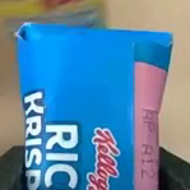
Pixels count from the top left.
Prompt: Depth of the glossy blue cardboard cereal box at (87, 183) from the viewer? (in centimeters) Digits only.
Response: 8.4

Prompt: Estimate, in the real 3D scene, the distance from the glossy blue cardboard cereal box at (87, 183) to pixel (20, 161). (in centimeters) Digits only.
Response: 1.8

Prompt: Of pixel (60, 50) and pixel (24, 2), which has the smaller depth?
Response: pixel (60, 50)

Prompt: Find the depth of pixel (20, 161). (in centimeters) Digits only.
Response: 9.3

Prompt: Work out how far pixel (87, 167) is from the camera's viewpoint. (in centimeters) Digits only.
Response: 8.5

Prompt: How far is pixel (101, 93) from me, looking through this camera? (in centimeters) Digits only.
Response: 8.9

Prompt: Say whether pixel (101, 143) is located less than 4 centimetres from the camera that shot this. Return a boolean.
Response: False

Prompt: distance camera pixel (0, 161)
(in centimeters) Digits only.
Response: 9.3

